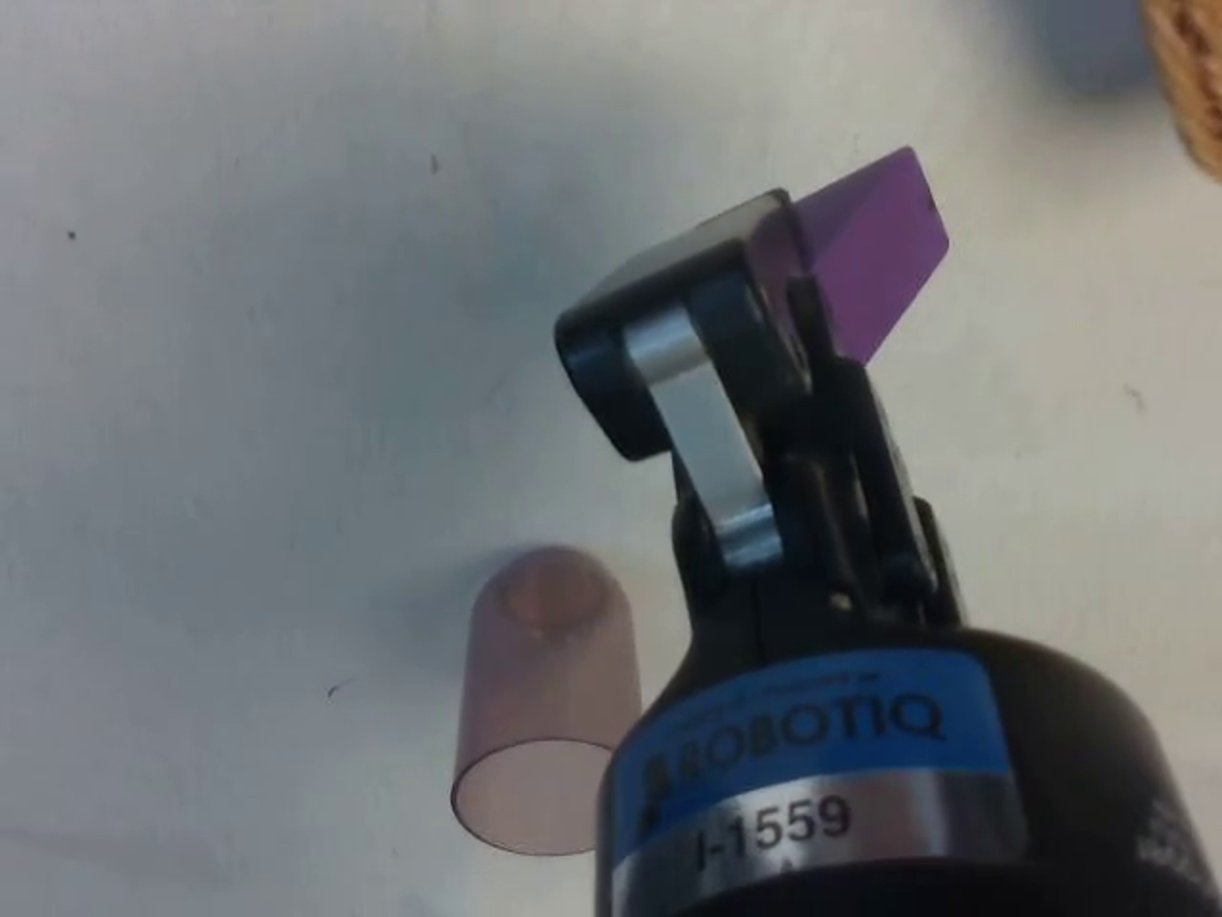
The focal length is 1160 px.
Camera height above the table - 32.8 cm
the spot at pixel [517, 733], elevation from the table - 9.5 cm
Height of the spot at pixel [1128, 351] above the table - 0.0 cm
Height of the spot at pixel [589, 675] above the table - 6.7 cm
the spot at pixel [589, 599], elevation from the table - 1.8 cm
